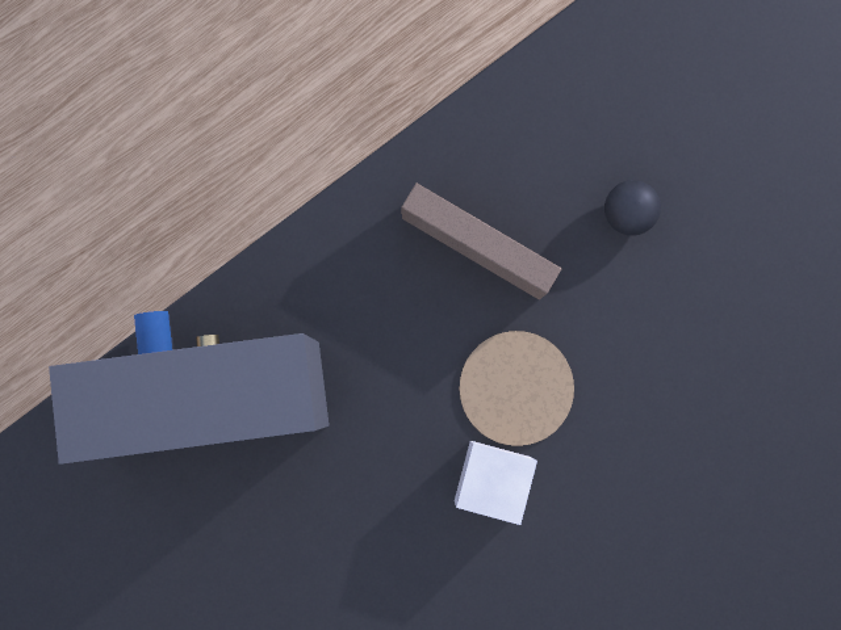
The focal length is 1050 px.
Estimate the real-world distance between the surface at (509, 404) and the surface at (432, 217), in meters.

0.159

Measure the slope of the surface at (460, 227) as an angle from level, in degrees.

0

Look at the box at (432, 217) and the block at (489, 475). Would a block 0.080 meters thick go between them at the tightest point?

Yes.

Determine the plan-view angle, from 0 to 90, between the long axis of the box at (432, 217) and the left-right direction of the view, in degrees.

31

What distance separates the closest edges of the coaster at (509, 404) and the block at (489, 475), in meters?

0.004

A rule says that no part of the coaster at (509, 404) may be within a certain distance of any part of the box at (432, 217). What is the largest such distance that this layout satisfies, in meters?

0.027

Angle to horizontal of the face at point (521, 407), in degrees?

0

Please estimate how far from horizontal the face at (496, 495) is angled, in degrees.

0

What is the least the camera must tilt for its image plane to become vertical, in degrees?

86

